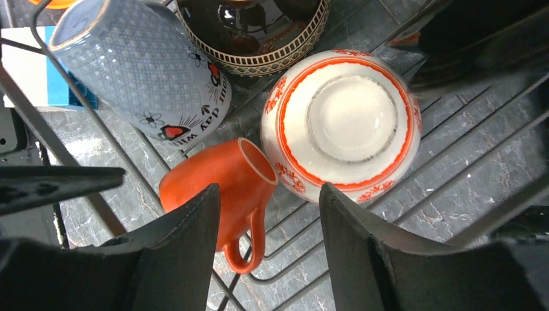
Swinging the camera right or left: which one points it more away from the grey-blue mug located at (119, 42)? Right
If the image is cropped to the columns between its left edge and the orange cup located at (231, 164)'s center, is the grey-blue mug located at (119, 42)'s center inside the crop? Yes
